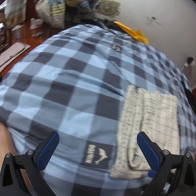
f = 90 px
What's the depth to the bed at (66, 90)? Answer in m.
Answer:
0.27
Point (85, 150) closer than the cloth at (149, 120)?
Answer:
yep
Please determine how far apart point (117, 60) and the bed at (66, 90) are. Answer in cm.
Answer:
31
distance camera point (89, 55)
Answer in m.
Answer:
0.39
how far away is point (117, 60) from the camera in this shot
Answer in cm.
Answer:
44
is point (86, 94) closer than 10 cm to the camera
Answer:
nope
